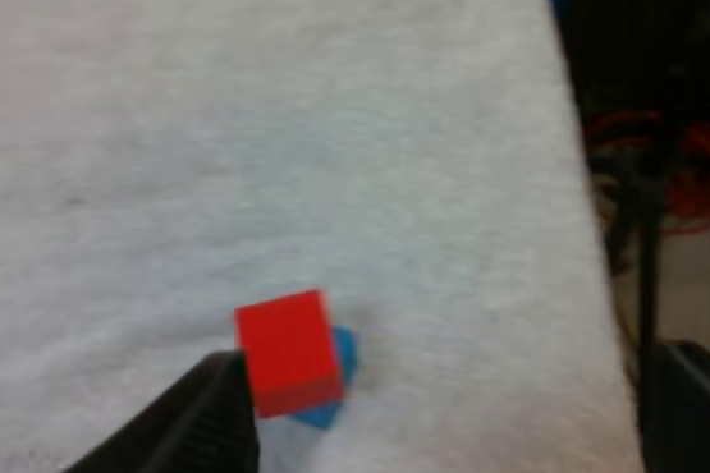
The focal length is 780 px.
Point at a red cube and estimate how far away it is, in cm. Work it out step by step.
Position in the image: (285, 334)
Opposite edges: (276, 300), (302, 409)
Size in pixels = sqrt((302 - 276)^2 + (409 - 300)^2) = 112 px
Real size ≈ 4.9 cm
Distance = focal length * real size / size in pixels = 780 * 4.9 / 112 = 34.1 cm
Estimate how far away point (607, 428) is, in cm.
39.2
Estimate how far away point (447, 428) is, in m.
0.39
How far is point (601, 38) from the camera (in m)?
1.19
